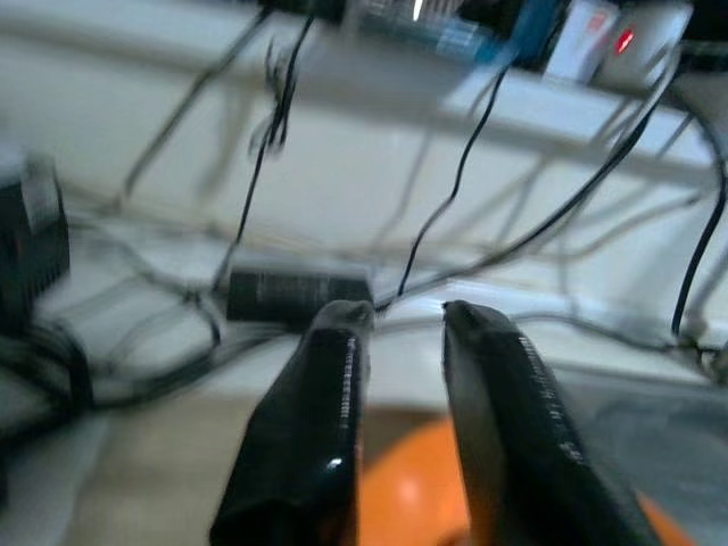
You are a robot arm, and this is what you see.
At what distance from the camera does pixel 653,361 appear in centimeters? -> 49.5cm
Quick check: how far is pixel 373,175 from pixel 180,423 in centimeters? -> 25.1cm
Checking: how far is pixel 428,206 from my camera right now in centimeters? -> 42.8cm
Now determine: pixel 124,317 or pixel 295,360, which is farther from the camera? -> pixel 124,317
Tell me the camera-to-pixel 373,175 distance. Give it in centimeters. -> 41.3cm
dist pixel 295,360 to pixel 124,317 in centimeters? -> 35.8cm
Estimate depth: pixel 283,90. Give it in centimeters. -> 32.2cm
